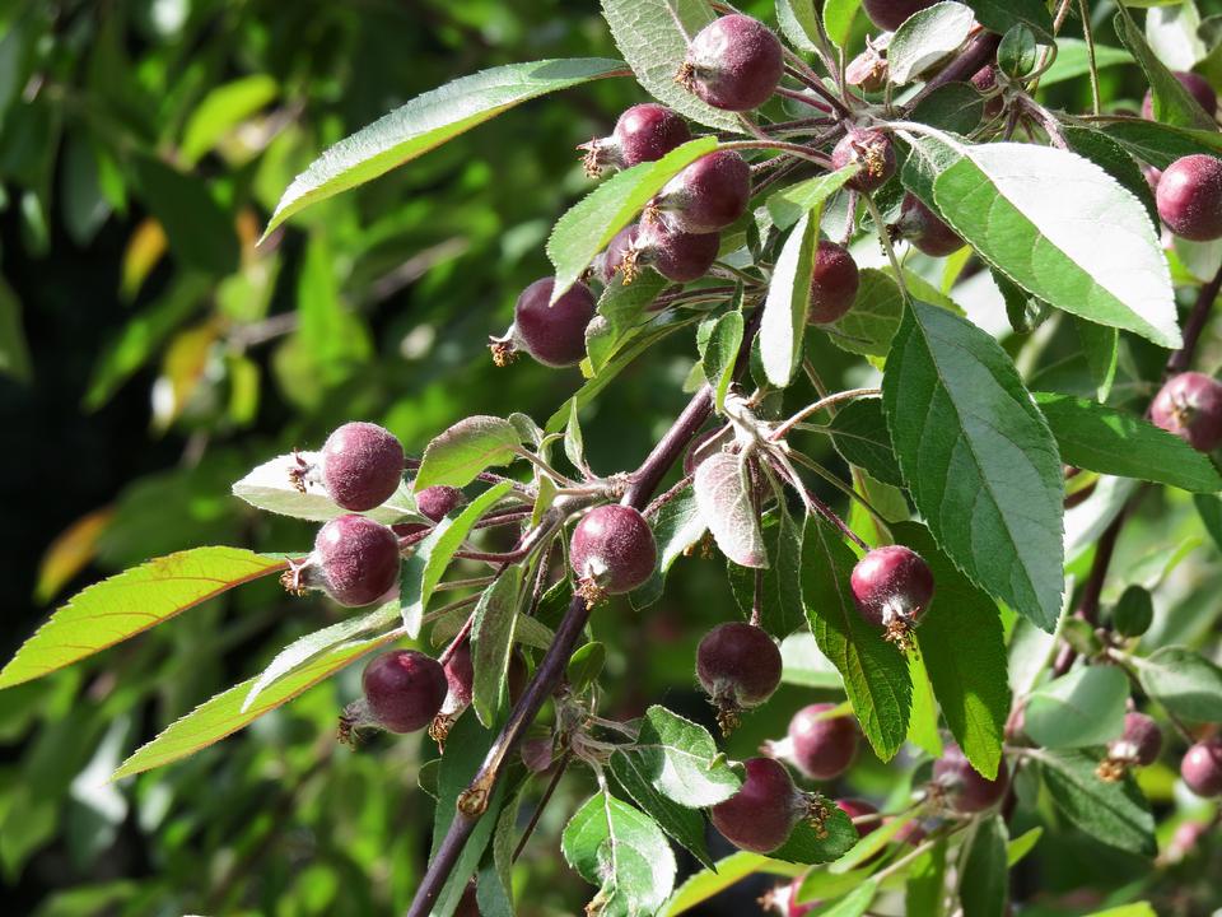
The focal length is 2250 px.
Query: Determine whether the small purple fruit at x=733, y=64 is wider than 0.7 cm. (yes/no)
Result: yes
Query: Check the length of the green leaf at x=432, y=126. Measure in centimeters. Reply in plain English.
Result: That's around 7.5 cm.
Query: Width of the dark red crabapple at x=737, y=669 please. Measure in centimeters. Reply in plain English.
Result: roughly 1.6 cm
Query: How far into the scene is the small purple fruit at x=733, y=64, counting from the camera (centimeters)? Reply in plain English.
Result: I'd say 40.2 cm.
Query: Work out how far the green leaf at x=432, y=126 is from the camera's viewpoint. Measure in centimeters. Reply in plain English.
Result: Maybe 42.4 cm.
